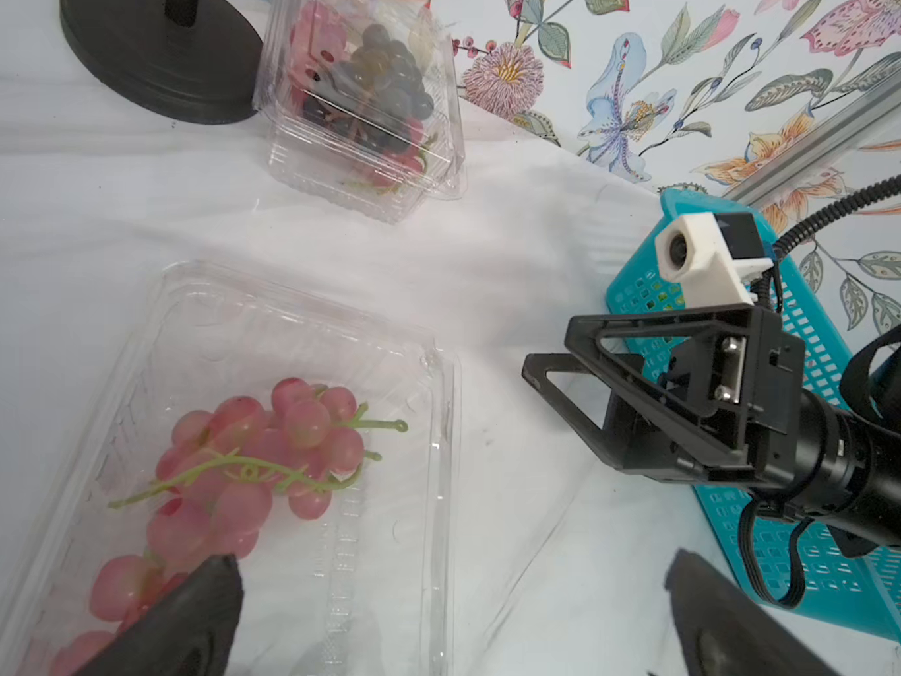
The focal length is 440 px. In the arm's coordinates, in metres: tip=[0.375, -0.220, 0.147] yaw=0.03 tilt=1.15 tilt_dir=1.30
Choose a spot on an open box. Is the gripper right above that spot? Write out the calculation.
Open box: pixel (440, 424)
Spot straight below the gripper: (283, 613)
Gap right in the picture ≈ 0.075 m
Gap up in the picture ≈ 0.097 m
Picture right, in the arm's axes = (cos(yaw), sin(yaw)) = (cos(0.03), sin(0.03)) = (1.000, 0.030)
Picture up, in the arm's axes = (-sin(yaw), cos(yaw)) = (-0.030, 1.000)
Move = gap right × picture right + gap up × picture up = 0.075 × (1.000, 0.030) + 0.097 × (-0.030, 1.000) = (0.072, 0.099) m
Goal = tip + move = (0.375, -0.220) + (0.072, 0.099) = (0.447, -0.121) m
Distance to move = √(0.072² + 0.099²) = 0.122 m
Lined up (within 0.02 m)? 0.122 ≥ 0.02, so no
